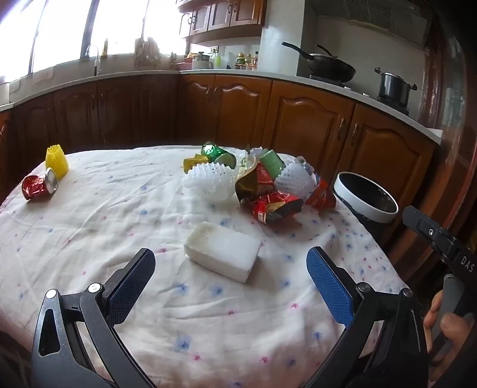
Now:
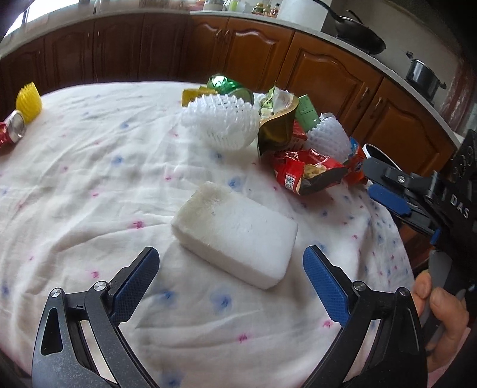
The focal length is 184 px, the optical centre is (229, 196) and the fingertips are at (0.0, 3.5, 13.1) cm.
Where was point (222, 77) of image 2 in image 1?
[211, 144]
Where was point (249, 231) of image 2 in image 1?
[228, 246]
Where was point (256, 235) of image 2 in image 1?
[232, 248]
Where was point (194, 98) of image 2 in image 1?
[191, 166]
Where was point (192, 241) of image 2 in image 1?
[195, 254]
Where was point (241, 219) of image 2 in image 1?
[224, 240]
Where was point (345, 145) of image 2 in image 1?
[305, 182]
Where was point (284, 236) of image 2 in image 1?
[251, 248]
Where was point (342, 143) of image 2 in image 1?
[303, 181]
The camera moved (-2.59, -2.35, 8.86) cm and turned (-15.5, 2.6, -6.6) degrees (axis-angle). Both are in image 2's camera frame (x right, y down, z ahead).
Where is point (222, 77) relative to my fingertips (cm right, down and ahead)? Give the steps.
In image 1: (211, 144)
Lens distortion: too large to triangulate
Depth by eye ≈ 24.1 cm
Right of the camera ≈ -1.1 cm
Down from the camera ≈ -18.3 cm
From the fingertips = (right, down, depth) - fingertips = (-1.1, -18.3, 24.1) - (0.0, 3.5, 13.1) = (-1.1, -21.8, 11.0) cm
Is that point where the fingertips would close? no
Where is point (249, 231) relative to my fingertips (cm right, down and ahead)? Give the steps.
In image 1: (228, 246)
Lens distortion: small
With the camera's turn undone = (228, 246) rotated by (15.5, -2.6, 6.6) degrees = (217, 194)
Shift in y = 194 - 231 = -37 px
Pixels from centre = 194 - 196 = -2 px
Depth = (focal length · move down - pixels from centre · move ahead) / shift = (184 · (-2.35) - (-2) · 8.86) / (-37) = (-432.4 - (-17.72)) / (-37) = -414.68 / (-37) = 11.2 cm
Right of the camera = (x - centre x) · depth / focal length = (249 - 229) · 11.2 / 184 = 1.2 cm
Down from the camera = (y - centre y) · depth / focal length = (231 - 196) · 11.2 / 184 = 2.1 cm
From the fingertips = (right, down, depth) - fingertips = (1.2, 2.1, 11.2) - (0.0, 3.5, 13.1) = (1.2, -1.4, -1.9) cm
Is that point where the fingertips would close? maybe
